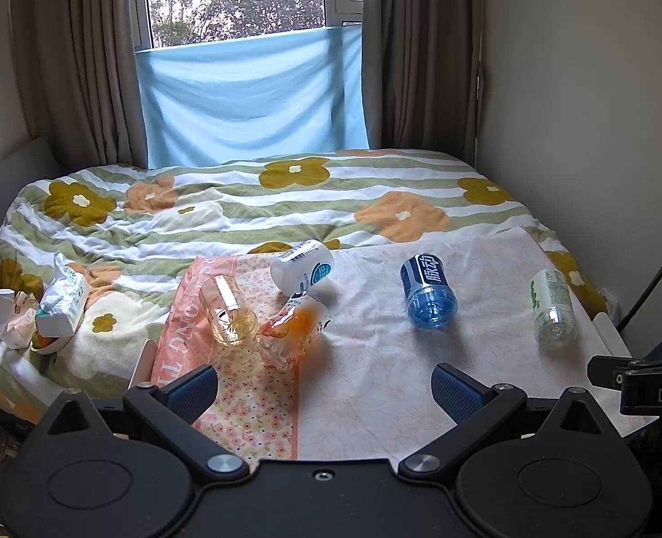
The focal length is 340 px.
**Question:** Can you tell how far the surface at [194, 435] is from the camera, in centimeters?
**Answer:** The surface at [194, 435] sits about 6.7 cm away.

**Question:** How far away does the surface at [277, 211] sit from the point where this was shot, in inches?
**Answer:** I'd say 40.3 in.

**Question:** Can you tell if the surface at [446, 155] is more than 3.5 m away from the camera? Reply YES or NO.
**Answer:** NO.

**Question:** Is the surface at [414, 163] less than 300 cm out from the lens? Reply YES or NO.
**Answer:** YES.

